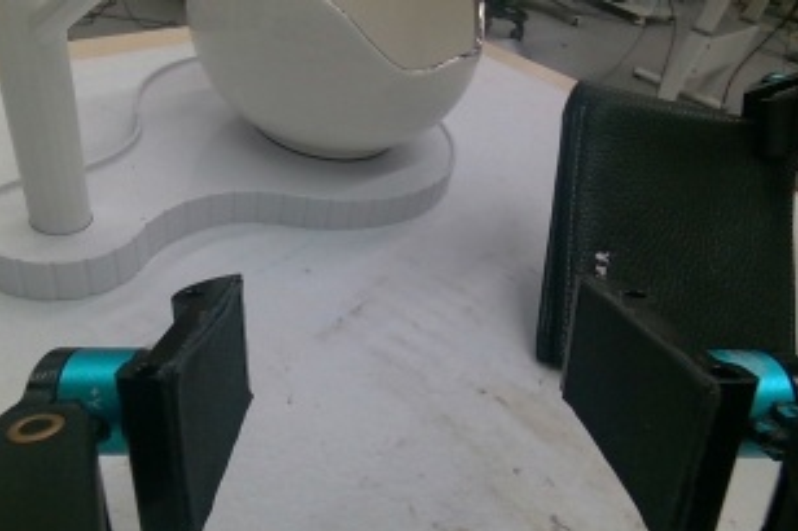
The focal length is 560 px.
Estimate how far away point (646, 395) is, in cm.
7.5
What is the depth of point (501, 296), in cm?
24.0
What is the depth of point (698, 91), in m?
2.686
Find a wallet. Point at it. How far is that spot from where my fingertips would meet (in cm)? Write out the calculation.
Where the fingertips would meet: at (405, 348), depth: about 11.4 cm
Wallet: at (672, 200), depth: about 21.7 cm
Forward = object depth - fingertip depth = 21.7 - 11.4 = 10.3 cm
Right of the fingertips: about 11.2 cm
Down from the fingertips: about -5.0 cm
Total distance = sqrt(forward^2 + right^2 + down^2) = sqrt(10.3^2 + 11.2^2 + (-5.0)^2) = 16.0 cm
